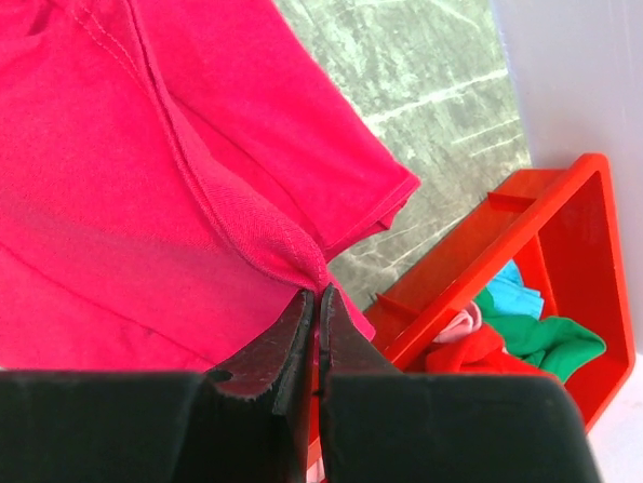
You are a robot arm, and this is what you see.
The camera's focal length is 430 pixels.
Relative to the camera, is pixel column 498, row 28 nearer than pixel column 170, row 264? Yes or no? no
Relative to the camera, is pixel column 528, row 372 nearer than pixel column 135, row 211? Yes or no? no
Relative to the camera, is pixel column 611, row 434 nearer than pixel column 620, row 110? Yes or no? no
Camera distance of pixel column 128, row 323 (cm)? Answer in a sentence. It's roughly 25.3 cm from the lens.
What is the Euclidean distance between pixel column 128, row 323 and pixel column 170, row 264 (cm)? Tell me briefly. Looks like 5.1 cm.
Not the pixel distance, the real one: how far is pixel column 135, row 211 from pixel column 611, row 434 (cm)? Answer in a sentence. It's about 51.1 cm.
